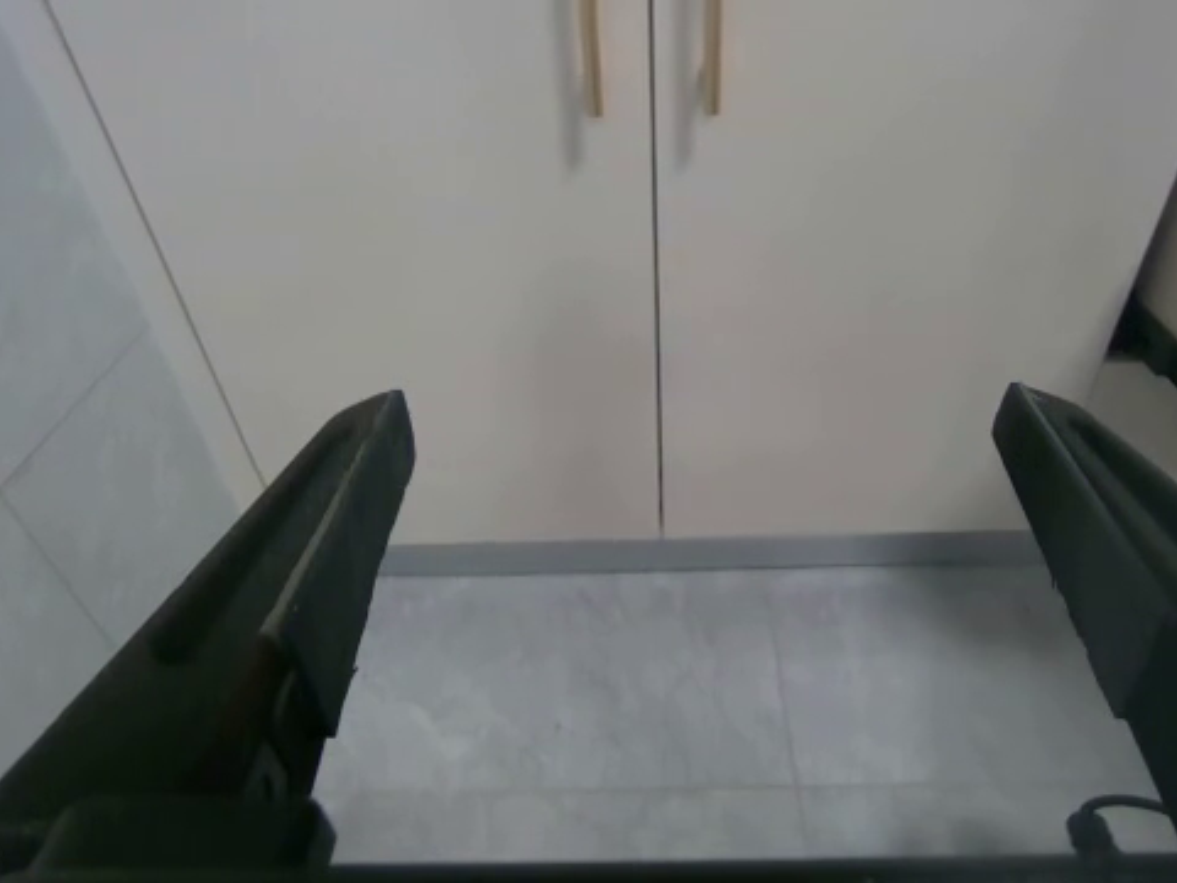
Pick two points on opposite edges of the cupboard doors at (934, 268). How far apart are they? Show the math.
Actual size ~ 40.8 cm
Opposite edges: (658, 268), (1136, 268)
Size in pixels = 1136 - 658 = 478 px
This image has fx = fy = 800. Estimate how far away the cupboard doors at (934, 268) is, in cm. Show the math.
Depth = focal length * actual size / size in pixels = 800 * 40.8 / 478 = 68.3 cm
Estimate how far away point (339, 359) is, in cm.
73.4
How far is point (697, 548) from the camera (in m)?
0.996
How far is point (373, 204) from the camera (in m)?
0.636
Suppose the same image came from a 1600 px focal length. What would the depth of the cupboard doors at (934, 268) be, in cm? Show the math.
Depth = focal length * actual size / size in pixels = 1600 * 40.8 / 478 = 136.6 cm
